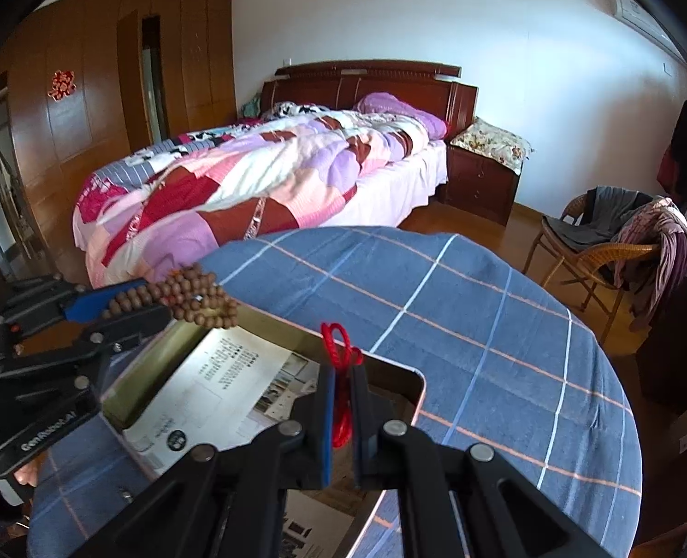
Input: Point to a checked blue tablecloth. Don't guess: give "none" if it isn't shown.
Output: (x=438, y=310)
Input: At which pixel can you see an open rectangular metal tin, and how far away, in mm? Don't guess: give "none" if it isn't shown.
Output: (x=421, y=378), 167 mm
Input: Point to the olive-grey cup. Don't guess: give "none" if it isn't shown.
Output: none
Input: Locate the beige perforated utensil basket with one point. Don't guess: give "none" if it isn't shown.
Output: none
